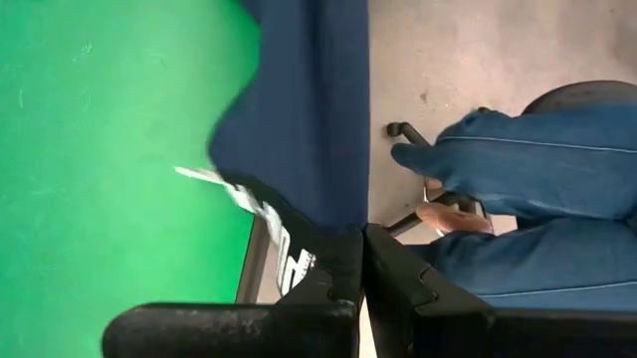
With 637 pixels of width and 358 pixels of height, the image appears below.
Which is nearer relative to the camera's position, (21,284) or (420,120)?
(21,284)

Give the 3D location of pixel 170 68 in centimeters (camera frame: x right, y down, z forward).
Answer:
(-14.8, -11.2, 31.4)

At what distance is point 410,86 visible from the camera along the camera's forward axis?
1.272m

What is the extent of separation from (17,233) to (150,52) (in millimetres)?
202

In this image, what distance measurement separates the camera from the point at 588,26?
57.99 inches

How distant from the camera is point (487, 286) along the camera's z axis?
0.580m

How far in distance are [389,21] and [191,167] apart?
1200mm

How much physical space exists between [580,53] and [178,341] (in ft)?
6.426

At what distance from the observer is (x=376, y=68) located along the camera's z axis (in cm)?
124.4

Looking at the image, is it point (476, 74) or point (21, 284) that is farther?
point (476, 74)

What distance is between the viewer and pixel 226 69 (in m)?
0.325

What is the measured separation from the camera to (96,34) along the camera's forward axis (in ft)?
0.986

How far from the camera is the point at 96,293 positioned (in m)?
0.293

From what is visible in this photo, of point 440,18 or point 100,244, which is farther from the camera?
point 440,18

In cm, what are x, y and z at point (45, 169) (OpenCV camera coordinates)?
(-25.0, -1.2, 28.9)

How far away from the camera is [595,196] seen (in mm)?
505

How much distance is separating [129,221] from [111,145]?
0.073 meters

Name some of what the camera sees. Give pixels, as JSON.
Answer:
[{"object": "dark navy garment", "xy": [310, 109]}]
